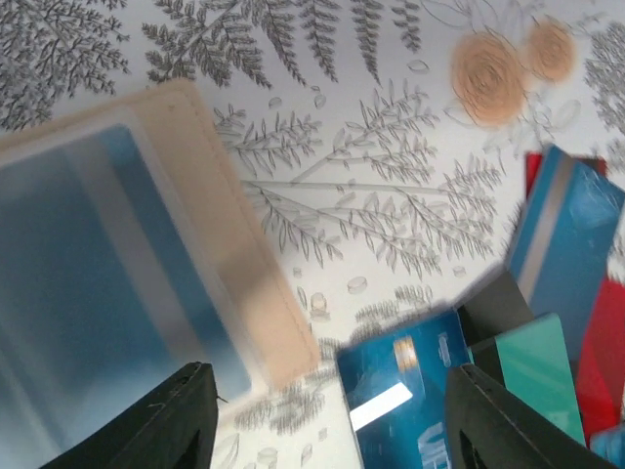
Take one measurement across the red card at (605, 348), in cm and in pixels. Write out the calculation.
True span ≈ 7.4 cm
Opposite edges: (593, 435), (615, 282)
Span in the image = √((615 - 593)² + (435 - 282)²) = 155 px
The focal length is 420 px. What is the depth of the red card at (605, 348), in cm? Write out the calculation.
Distance = focal length · true span / span in the image = 420 · 7.4 / 155 = 20.1 cm
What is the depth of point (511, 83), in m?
0.186
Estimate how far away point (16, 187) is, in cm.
11.0
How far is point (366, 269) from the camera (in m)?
0.160
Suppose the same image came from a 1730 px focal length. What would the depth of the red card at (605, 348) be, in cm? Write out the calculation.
Distance = focal length · true span / span in the image = 1730 · 7.4 / 155 = 82.6 cm
